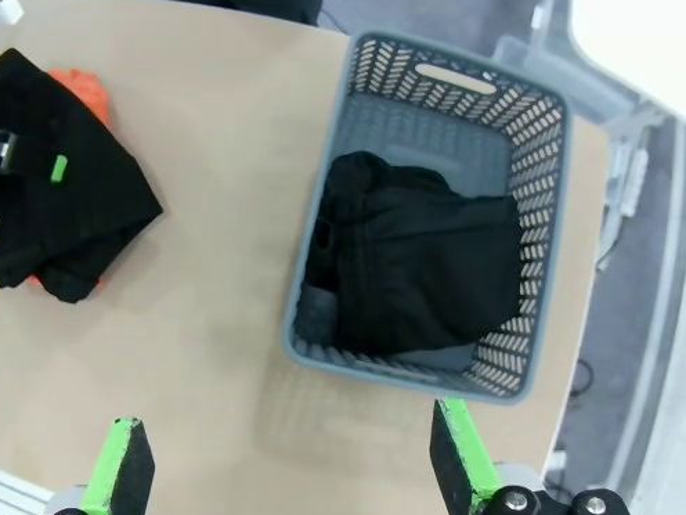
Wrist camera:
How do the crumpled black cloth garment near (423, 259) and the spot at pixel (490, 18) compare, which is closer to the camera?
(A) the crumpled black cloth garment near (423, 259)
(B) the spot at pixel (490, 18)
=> A
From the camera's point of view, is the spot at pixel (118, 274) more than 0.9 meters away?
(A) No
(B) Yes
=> A
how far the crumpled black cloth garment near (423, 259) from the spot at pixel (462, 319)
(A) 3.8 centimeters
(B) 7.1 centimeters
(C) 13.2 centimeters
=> B
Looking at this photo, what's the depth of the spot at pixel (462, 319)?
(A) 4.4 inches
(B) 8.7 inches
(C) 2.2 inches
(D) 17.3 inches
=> D
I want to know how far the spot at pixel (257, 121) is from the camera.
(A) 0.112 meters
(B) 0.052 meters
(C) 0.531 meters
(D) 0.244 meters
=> C
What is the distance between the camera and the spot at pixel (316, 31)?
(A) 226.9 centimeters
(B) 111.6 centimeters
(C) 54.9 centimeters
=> C
